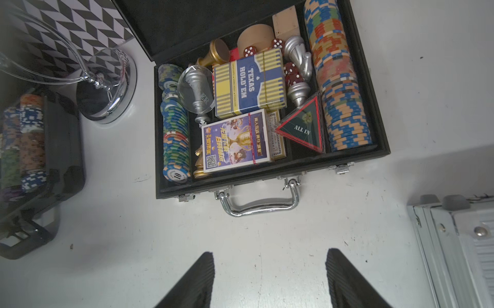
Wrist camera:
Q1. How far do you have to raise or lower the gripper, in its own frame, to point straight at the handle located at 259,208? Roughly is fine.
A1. down by 6 centimetres

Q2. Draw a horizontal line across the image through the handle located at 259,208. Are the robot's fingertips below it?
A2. yes

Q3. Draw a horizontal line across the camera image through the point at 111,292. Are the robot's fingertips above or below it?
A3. above

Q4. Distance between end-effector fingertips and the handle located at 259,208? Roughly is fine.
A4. 12 centimetres

